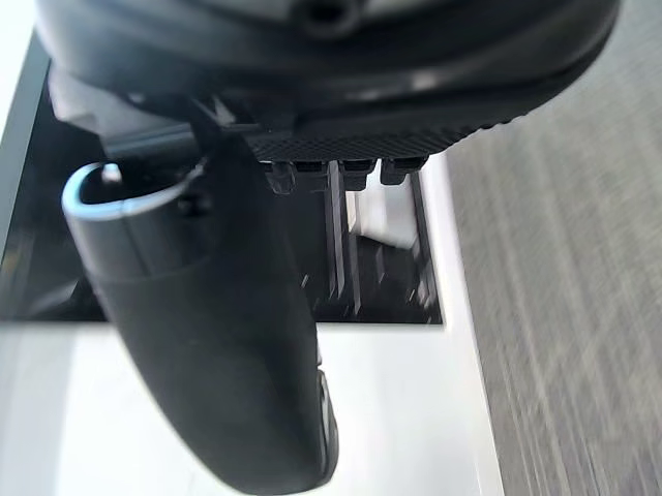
At what distance from the camera does pixel <528, 313> appear (mm)? Number only.
610
For this image, determine the depth of pixel <562, 162>. [mm] Number only.
620
Camera distance of pixel <185, 183> (mm)? Number only.
48
Is pixel <245, 458> at less than 30 mm from the camera? Answer yes or no.
No.
